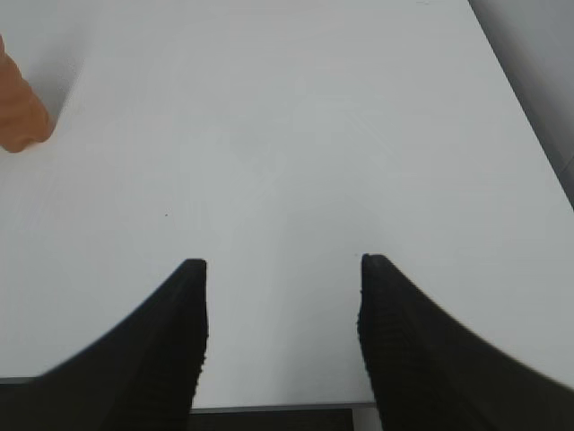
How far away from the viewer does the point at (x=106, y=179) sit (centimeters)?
43.2
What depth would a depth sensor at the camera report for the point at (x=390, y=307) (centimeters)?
9.3
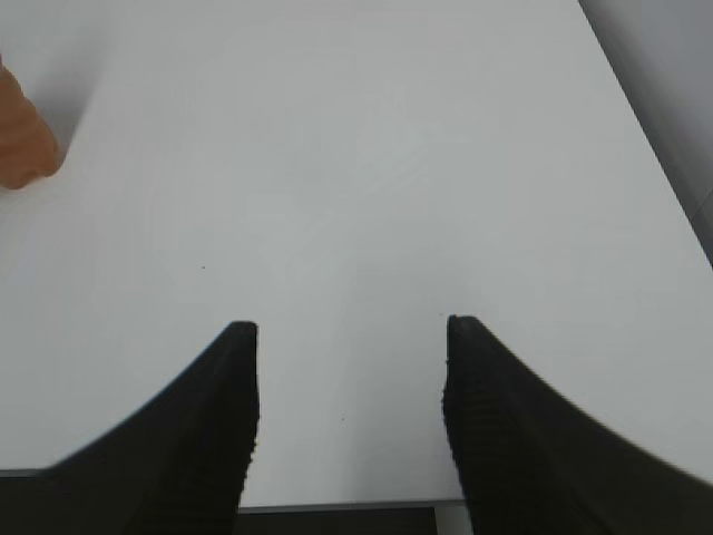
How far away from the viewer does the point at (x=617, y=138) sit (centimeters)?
48.5
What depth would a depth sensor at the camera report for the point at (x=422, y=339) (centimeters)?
37.0
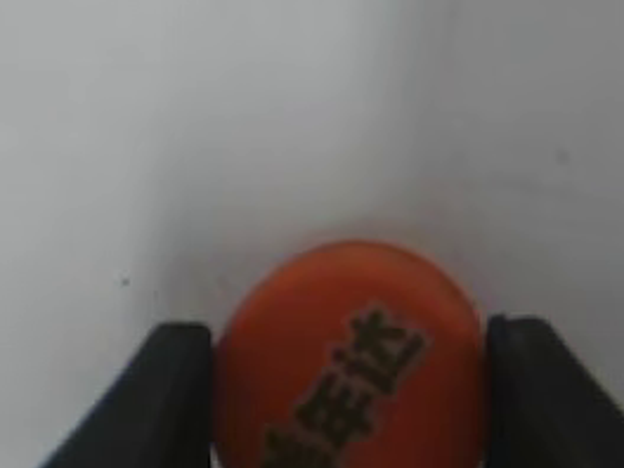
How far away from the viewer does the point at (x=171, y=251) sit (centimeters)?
12.8
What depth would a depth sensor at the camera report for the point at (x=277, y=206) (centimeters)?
12.6
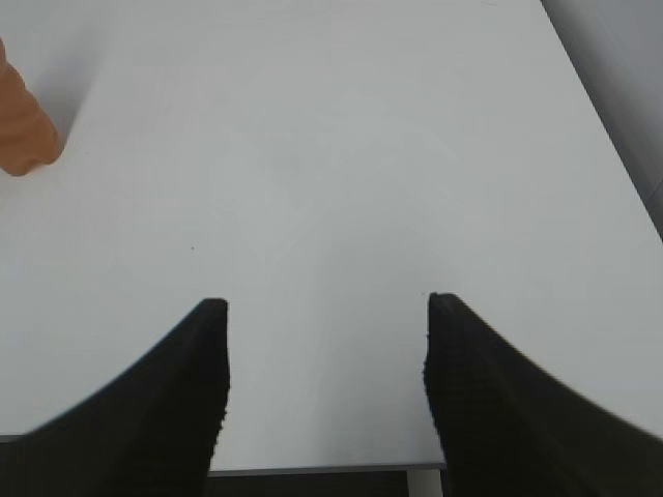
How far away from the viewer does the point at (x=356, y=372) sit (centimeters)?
34.5
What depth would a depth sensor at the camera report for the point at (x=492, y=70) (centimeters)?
53.8
